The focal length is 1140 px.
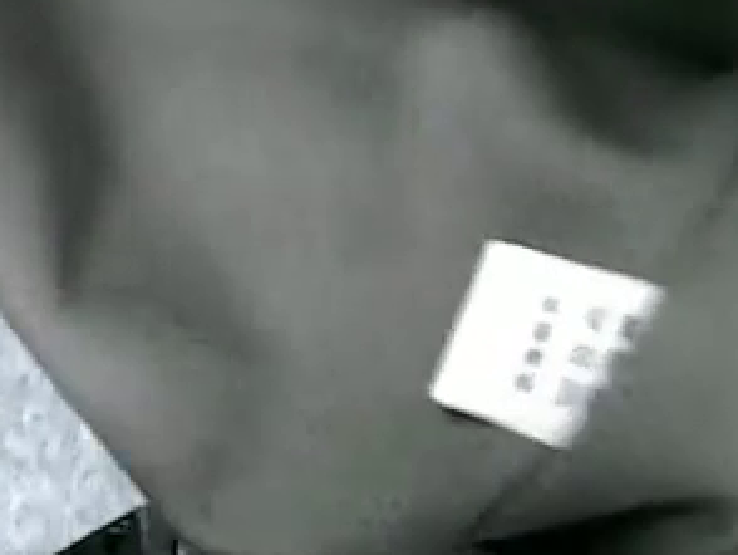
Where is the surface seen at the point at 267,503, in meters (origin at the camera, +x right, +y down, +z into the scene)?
(-0.010, 0.023, 0.117)

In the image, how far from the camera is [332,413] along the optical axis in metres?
0.116

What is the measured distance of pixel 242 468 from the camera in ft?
0.381

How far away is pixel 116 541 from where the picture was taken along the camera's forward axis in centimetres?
12.0

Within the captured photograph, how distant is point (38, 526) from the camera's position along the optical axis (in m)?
0.136

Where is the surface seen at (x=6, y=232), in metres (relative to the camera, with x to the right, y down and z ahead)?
(-0.033, -0.004, 0.102)

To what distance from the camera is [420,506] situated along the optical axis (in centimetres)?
11.8

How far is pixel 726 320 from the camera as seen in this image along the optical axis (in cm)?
11.2

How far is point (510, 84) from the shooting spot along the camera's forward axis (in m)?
0.110

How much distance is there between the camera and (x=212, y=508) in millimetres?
116

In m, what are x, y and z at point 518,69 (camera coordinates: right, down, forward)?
(0.014, -0.019, 0.110)

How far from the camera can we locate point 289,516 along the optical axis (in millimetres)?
117
